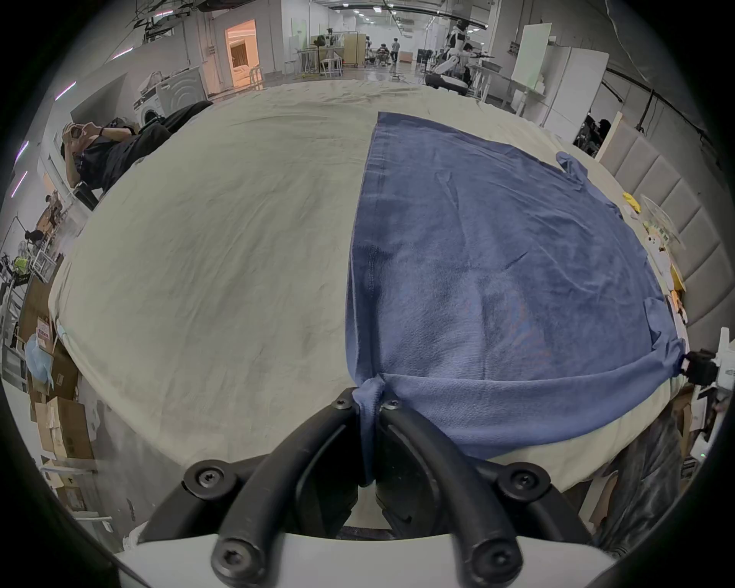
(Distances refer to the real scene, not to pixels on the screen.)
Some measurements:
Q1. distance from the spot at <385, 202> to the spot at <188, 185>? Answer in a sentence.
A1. It comes to 27.9 centimetres.

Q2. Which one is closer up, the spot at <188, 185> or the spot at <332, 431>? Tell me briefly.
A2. The spot at <332, 431>, I think.

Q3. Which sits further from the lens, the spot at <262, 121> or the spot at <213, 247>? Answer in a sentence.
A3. The spot at <262, 121> is the more distant one.

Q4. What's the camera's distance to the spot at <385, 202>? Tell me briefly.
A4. Maybe 18.7 centimetres.

